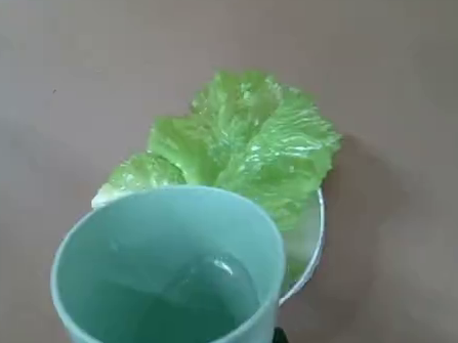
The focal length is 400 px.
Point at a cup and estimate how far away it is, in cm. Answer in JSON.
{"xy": [168, 273], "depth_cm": 15.0}
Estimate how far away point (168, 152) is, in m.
0.243
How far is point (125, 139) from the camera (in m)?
0.374
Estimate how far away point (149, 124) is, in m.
0.364
